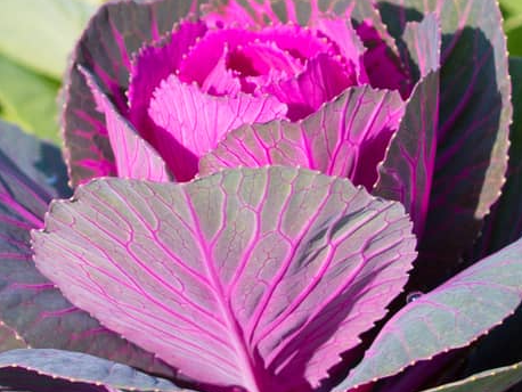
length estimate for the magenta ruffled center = 2.3 inches
